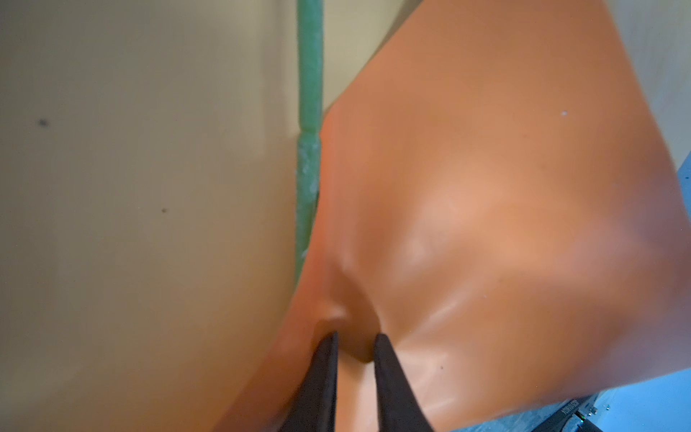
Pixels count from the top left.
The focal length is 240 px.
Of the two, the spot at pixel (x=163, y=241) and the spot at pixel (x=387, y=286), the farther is the spot at pixel (x=387, y=286).
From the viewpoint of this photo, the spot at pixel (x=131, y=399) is 6.9 cm away.
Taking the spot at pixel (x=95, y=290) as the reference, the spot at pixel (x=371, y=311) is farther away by 3.5 cm.
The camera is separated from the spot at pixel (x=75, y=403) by 6.3 cm.
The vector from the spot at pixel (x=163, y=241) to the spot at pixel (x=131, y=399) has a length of 4.7 cm.
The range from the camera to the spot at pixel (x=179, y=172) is 5.8 cm.
